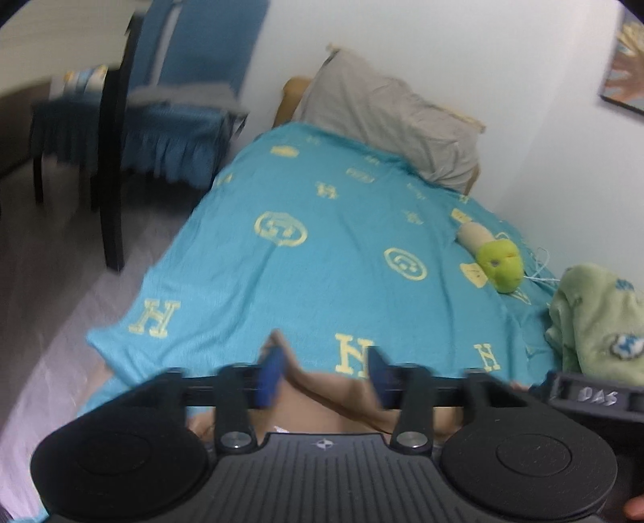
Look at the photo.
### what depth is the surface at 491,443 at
The surface at 491,443 sits about 5.4 cm away.

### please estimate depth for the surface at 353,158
Estimated at 82.1 cm.

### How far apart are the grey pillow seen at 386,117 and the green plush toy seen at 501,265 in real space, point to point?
I'd say 62.7 cm.

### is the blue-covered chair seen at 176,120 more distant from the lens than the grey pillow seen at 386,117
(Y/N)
N

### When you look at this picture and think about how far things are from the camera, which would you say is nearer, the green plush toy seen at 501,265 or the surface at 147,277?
The closer one is the surface at 147,277.

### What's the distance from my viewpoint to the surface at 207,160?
Somewhere near 81.2 cm.

